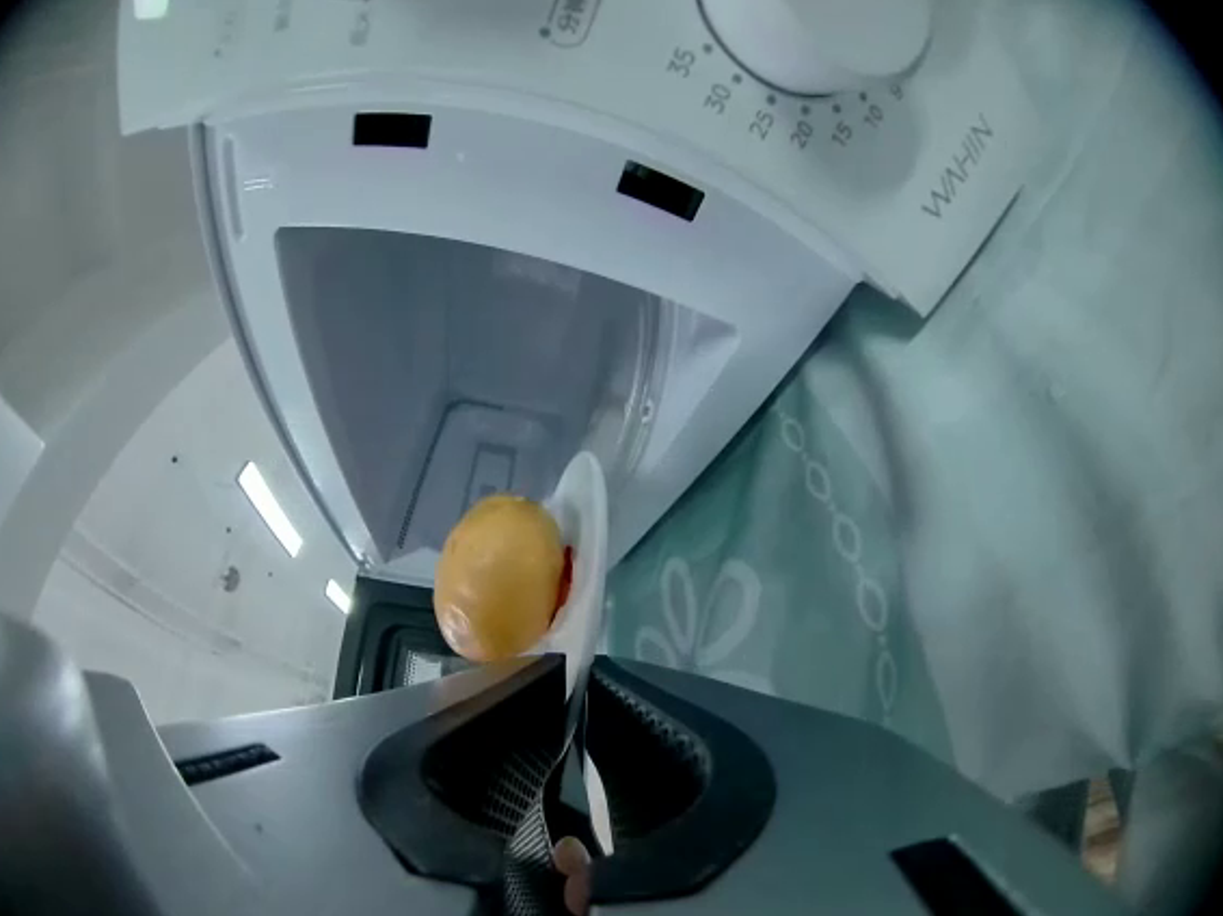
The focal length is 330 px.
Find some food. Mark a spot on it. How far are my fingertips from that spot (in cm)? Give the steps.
Where the fingertips would meet: pixel (563, 648), depth: about 10.7 cm
Food: pixel (500, 571), depth: about 14.2 cm
Forward = object depth - fingertip depth = 14.2 - 10.7 = 3.5 cm
Right of the fingertips: about -3.0 cm
Down from the fingertips: about -1.9 cm
Distance = sqrt(forward^2 + right^2 + down^2) = sqrt(3.5^2 + (-3.0)^2 + (-1.9)^2) = 5.0 cm
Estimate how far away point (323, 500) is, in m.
0.192
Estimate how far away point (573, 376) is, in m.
0.417
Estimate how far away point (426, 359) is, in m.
0.326
